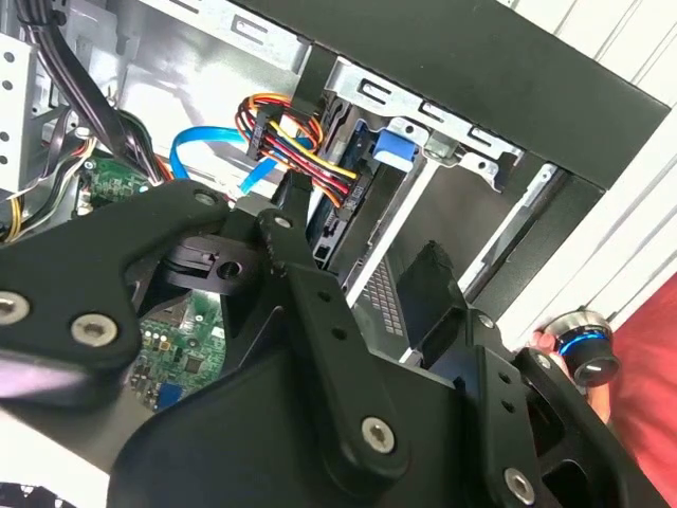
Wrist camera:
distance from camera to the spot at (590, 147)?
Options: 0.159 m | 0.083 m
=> 0.159 m
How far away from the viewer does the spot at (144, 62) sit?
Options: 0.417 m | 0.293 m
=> 0.293 m
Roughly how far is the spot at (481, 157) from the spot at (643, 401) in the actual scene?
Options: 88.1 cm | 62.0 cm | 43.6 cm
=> 62.0 cm
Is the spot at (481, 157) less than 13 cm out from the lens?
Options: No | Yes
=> No
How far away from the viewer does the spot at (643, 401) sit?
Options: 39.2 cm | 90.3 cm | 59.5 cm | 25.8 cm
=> 59.5 cm
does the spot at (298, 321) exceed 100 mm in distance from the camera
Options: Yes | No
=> No
